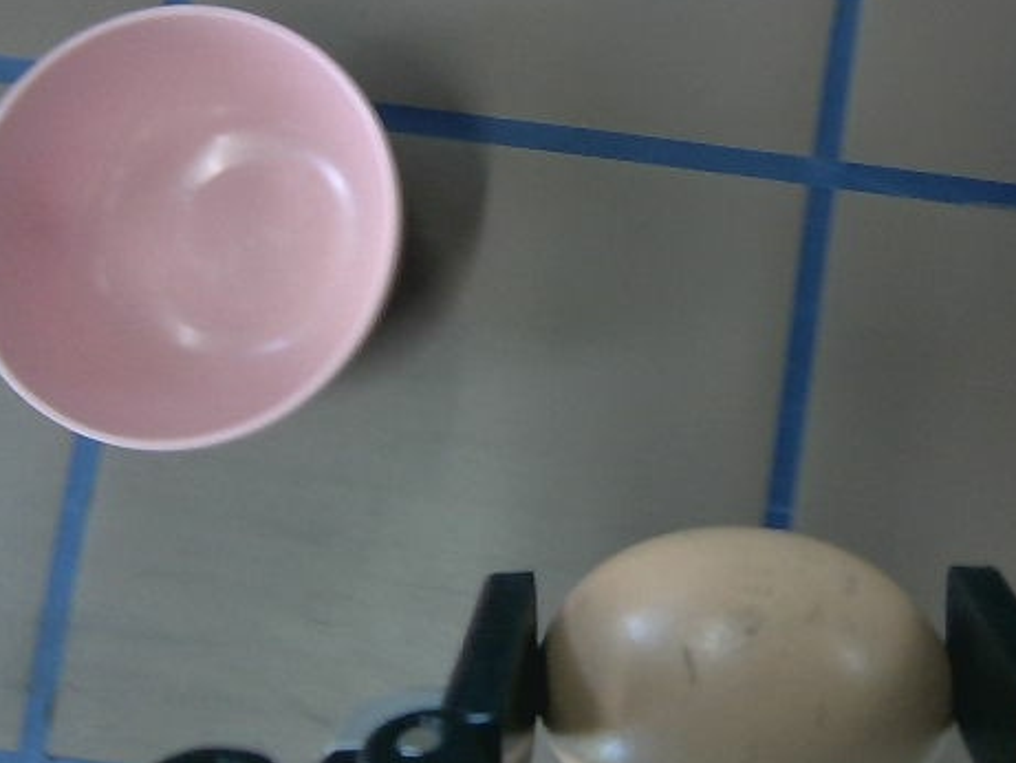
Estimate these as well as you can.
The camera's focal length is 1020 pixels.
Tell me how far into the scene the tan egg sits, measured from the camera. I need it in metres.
0.139 m
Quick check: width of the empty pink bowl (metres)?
0.144 m
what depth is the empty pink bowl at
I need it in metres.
0.370 m
